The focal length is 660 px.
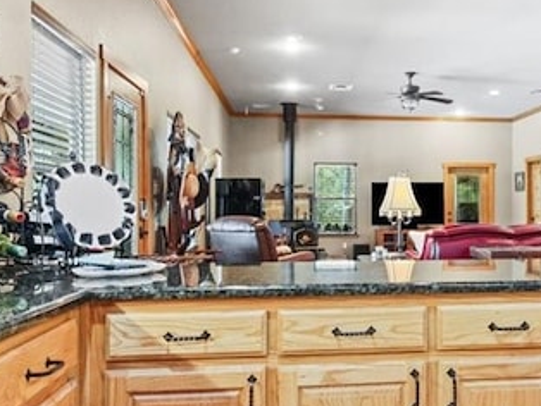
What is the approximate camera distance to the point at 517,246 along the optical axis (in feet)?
17.5

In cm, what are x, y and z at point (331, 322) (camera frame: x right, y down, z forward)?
(17, 33, 180)

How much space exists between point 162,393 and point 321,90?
8.14 m

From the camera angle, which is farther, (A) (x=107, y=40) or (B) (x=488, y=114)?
(B) (x=488, y=114)

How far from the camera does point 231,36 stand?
6759 millimetres

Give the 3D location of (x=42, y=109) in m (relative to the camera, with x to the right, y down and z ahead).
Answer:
(-1.02, -0.42, 3.18)

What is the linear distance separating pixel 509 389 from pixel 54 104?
8.19 ft

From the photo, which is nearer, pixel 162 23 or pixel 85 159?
pixel 85 159

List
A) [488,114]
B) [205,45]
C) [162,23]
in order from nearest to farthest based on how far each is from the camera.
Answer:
[162,23] < [205,45] < [488,114]

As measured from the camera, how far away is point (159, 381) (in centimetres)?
181

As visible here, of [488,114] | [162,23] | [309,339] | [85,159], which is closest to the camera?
[309,339]

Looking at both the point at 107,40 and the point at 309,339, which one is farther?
the point at 107,40

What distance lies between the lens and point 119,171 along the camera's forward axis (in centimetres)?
428

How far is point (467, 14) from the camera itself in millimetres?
5775

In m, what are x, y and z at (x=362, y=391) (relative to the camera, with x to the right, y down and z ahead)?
(0.26, 0.53, 1.80)

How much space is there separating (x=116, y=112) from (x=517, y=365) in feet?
9.76

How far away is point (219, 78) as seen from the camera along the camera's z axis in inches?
352

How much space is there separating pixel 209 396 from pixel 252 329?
21 cm

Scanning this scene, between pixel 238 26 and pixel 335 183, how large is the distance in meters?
5.73

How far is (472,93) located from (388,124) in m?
2.39

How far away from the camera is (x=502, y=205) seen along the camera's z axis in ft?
38.9

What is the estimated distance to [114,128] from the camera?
4049 mm

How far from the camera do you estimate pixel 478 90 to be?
9.28 metres
